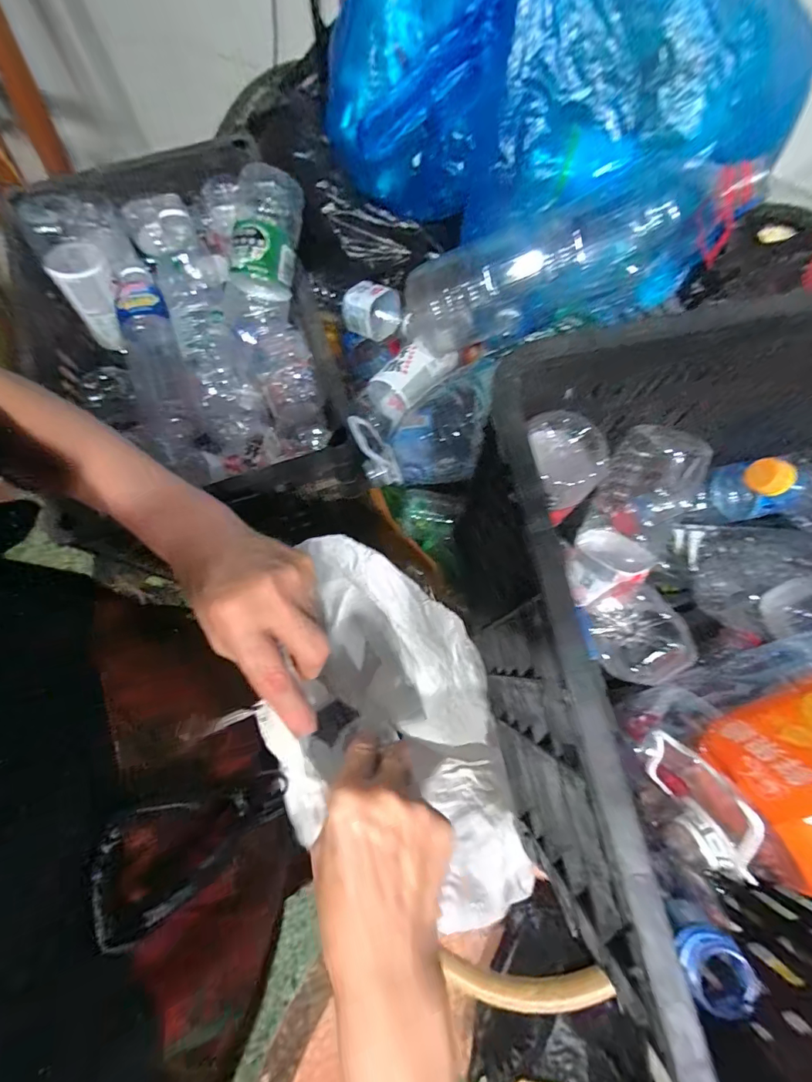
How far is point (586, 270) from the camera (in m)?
0.41
